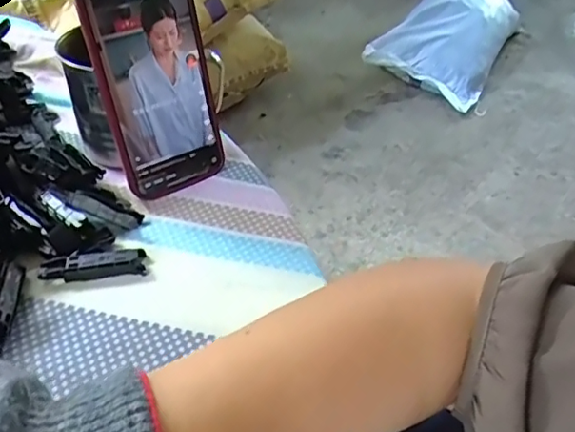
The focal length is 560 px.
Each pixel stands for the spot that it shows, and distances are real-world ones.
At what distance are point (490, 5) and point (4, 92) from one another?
218.3 cm

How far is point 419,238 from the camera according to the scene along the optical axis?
1544 mm

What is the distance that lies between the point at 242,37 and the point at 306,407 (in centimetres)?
171.5

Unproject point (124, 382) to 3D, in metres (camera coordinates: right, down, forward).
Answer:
(-0.065, 0.066, 0.228)

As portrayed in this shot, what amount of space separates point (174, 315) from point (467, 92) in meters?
1.949

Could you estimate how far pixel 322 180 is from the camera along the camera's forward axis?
1727mm

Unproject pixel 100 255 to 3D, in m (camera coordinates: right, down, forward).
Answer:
(-0.119, 0.025, 0.359)

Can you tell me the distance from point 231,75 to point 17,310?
158.6 cm

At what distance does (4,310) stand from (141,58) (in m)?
0.179

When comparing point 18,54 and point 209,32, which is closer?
point 18,54

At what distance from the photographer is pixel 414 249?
1.525 m

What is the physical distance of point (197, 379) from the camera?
23.7 centimetres

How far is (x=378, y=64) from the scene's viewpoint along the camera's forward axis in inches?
84.50

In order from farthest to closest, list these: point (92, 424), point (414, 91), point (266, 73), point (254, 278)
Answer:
point (414, 91) → point (266, 73) → point (254, 278) → point (92, 424)

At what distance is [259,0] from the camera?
1.691 meters

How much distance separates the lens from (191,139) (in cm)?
41.6

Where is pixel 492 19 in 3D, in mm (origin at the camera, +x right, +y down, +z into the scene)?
(837, -800, 2237)

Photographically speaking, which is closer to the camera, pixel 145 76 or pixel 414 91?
pixel 145 76

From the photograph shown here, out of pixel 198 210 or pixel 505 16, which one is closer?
pixel 198 210

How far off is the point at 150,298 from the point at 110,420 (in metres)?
0.136

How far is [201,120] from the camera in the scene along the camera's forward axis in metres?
0.415

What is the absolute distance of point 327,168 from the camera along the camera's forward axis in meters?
1.780

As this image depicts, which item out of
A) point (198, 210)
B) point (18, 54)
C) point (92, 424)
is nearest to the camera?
point (92, 424)
